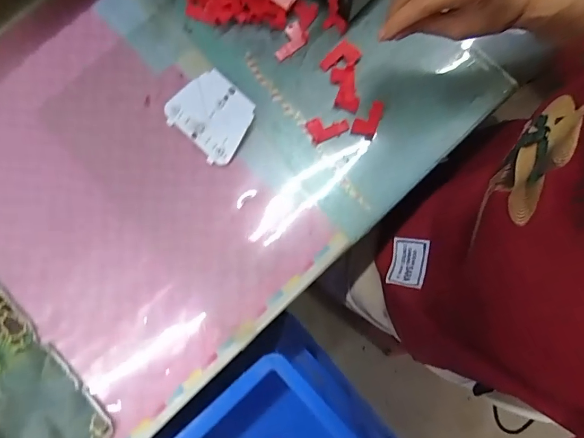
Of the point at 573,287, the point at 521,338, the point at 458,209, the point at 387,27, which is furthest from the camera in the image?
the point at 458,209

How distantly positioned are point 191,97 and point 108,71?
9.7cm

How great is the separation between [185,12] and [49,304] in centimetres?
31.1

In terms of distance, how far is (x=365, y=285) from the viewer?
525 millimetres

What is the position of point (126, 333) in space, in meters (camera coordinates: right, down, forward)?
(-0.148, 0.102, 0.359)

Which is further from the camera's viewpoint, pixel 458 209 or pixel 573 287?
pixel 458 209

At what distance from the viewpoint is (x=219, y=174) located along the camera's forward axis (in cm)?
38.4

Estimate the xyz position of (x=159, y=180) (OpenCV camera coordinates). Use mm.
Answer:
(-127, -37, 388)

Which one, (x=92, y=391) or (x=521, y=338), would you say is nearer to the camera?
(x=521, y=338)

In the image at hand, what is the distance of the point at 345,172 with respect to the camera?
383 millimetres

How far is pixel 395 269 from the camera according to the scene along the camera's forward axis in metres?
0.47

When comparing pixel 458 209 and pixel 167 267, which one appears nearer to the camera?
pixel 167 267

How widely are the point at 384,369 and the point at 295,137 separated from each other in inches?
35.28

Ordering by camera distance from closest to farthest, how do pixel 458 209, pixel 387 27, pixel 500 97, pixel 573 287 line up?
pixel 573 287 → pixel 387 27 → pixel 500 97 → pixel 458 209

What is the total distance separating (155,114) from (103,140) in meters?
0.06

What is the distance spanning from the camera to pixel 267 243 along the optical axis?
375 millimetres

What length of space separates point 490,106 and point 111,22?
38.9 centimetres

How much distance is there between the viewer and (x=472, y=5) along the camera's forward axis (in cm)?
28.6

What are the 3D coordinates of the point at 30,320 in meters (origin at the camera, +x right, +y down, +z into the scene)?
(-0.235, 0.091, 0.361)

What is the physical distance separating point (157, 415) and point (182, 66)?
1.077 ft

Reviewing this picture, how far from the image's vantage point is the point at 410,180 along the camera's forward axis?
0.38 metres

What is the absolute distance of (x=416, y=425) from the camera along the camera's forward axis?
105.1 cm

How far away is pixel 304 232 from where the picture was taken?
378mm
